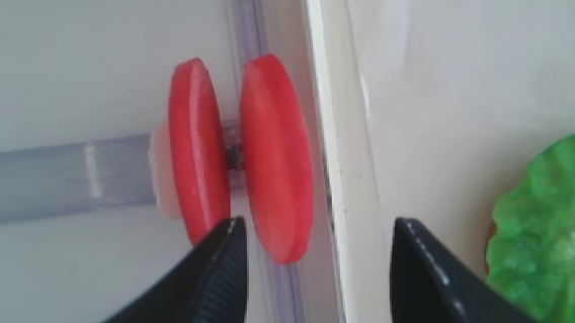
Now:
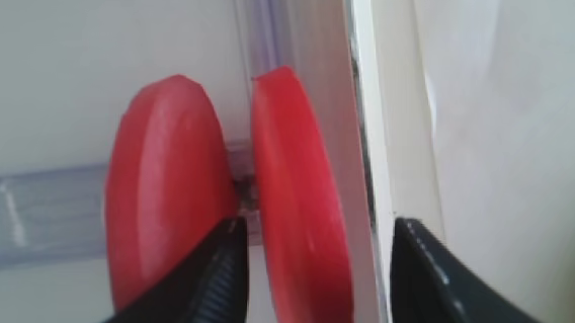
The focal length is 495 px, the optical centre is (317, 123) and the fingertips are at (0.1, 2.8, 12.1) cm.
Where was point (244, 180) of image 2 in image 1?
[233, 148]
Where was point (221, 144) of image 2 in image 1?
[218, 121]
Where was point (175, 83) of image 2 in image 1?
[197, 64]
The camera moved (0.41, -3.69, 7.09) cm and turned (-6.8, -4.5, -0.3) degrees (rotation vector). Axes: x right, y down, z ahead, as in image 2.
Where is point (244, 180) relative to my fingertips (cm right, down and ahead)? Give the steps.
Match in image 1: (233, 148)
Lens distortion: small
Without the rotation = (233, 148) rotated by (6.8, 4.5, 0.3) degrees = (273, 89)
Disparity in y = 89 - 180 = -91 px
Pixels from centre = 89 - 123 = -34 px
Depth = (focal length * move down - pixels from centre * move ahead) / disparity = (495 * (-3.69) - (-34) * 7.09) / (-91) = (-1826.55 - (-241.06)) / (-91) = -1585.49 / (-91) = 17.4 cm
Right of the camera = (x - centre x) * depth / focal length = (244 - 317) * 17.4 / 495 = -2.6 cm
Down from the camera = (y - centre y) * depth / focal length = (180 - 123) * 17.4 / 495 = 2.0 cm
From the fingertips = (right, down, depth) - fingertips = (-2.6, 2.0, 17.4) - (0.1, 2.8, 12.1) = (-2.7, -0.8, 5.3) cm
Between the fingers? no
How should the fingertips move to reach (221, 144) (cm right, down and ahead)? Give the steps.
Match in image 1: (218, 121)
Lens distortion: small
Without the rotation = (218, 121) rotated by (6.8, 4.5, 0.3) degrees = (258, 62)
Disparity in y = 62 - 144 = -82 px
Pixels from centre = 62 - 123 = -61 px
Depth = (focal length * move down - pixels from centre * move ahead) / disparity = (495 * (-3.69) - (-61) * 7.09) / (-82) = (-1826.55 - (-432.49)) / (-82) = -1394.06 / (-82) = 17.0 cm
Right of the camera = (x - centre x) * depth / focal length = (221 - 317) * 17.0 / 495 = -3.3 cm
Down from the camera = (y - centre y) * depth / focal length = (144 - 123) * 17.0 / 495 = 0.7 cm
From the fingertips = (right, down, depth) - fingertips = (-3.3, 0.7, 17.0) - (0.1, 2.8, 12.1) = (-3.4, -2.1, 4.9) cm
Between the fingers? no
